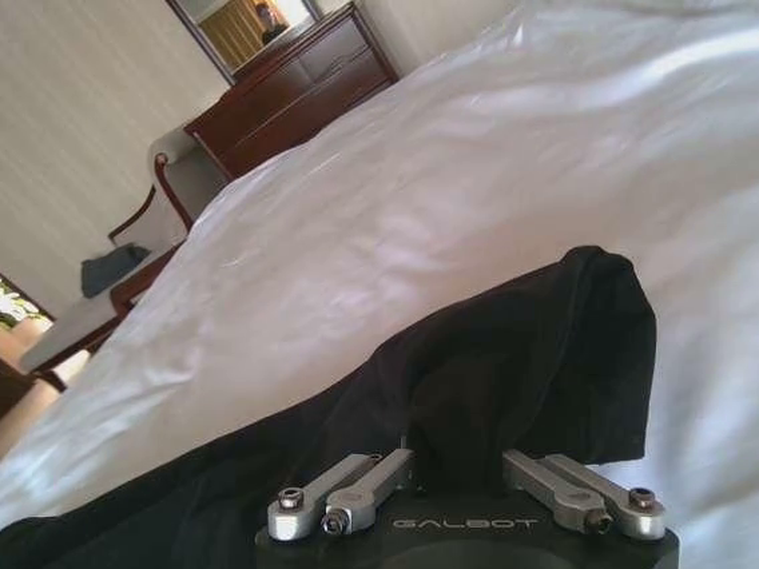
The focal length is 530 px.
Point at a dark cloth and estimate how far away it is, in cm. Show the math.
Pixel: (104, 270)
Opposite edges: (82, 282), (140, 247)
Size in the image = √((140 − 82)² + (282 − 247)²) = 68 px
Physical size ≈ 43.2 cm
Depth = focal length × physical size / size in the image = 530 × 43.2 / 68 = 336.7 cm
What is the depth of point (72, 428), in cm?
63.1
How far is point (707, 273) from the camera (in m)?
0.254
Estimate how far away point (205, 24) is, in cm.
298.7
